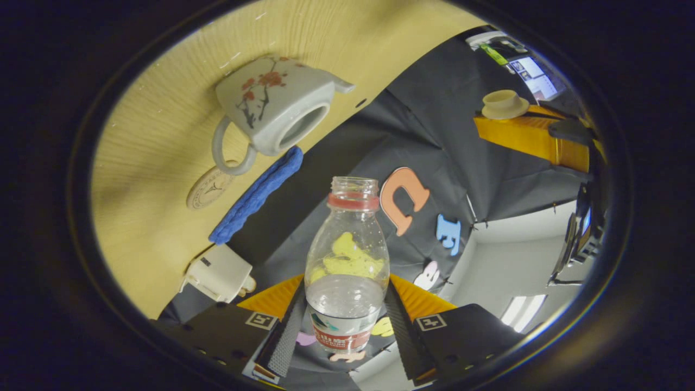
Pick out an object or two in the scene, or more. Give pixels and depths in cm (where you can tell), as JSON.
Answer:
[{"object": "bottle", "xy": [347, 266], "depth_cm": 10.3}, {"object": "teapot lid", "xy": [502, 104]}]

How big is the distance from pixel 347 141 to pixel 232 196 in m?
0.625

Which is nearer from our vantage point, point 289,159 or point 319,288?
point 319,288

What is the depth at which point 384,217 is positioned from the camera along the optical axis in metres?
0.874

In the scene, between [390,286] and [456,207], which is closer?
[390,286]

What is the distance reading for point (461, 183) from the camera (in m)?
1.211

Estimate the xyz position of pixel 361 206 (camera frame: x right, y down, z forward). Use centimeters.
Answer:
(0.8, 0.5, 11.1)

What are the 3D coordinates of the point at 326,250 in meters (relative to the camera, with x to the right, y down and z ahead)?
(-0.015, 0.037, 0.109)

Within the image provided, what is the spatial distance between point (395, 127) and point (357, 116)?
268 millimetres

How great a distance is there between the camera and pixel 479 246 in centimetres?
228.6

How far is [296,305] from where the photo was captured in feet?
0.298

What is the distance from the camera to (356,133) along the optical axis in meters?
0.826

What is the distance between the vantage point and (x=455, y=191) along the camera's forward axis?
1.233 m

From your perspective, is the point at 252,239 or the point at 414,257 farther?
the point at 414,257

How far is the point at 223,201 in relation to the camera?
280 millimetres

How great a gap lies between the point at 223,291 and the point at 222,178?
0.386 m

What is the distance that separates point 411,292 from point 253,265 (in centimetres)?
64.9

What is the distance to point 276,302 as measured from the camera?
0.086m
